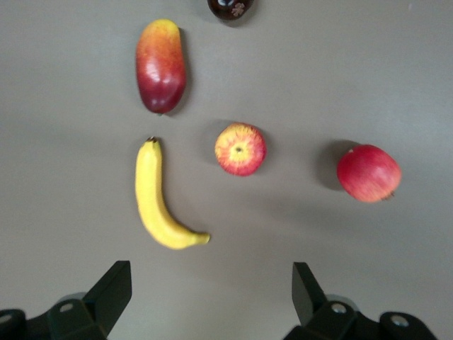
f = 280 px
Looking at the image, is the apple at [239, 149] situated on the gripper's left or right? Answer in a sentence.
Horizontally, the apple at [239, 149] is offset from the gripper to the right.
What distance along the pointing axis separates the jaws from the pinkish-red round fruit at [369, 173]? Answer in a sentence.
To be level with the pinkish-red round fruit at [369, 173], the gripper must still advance 18.9 centimeters.
How far must I translate sideways so my jaws align with the pinkish-red round fruit at [369, 173]? Answer in a sentence.
The lateral shift required before the jaws line up with the pinkish-red round fruit at [369, 173] is 18.9 centimeters right.
In the left-right direction, how far is the banana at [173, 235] from the fingers? Answer in a sentence.
Lining my fingers up with the banana takes a sideways move of 7.8 centimeters left.
By how much should the gripper move forward to bring its tips level with the apple at [239, 149]? Answer in a sentence.
Along the gripper's pointing direction, the apple at [239, 149] lies ahead of the fingertips by 20.5 centimeters.
In gripper-forward terms, how far away is the banana from the tips? Answer in a sentence.
The approach-axis offset between the TCP and the banana is 27.1 centimeters.
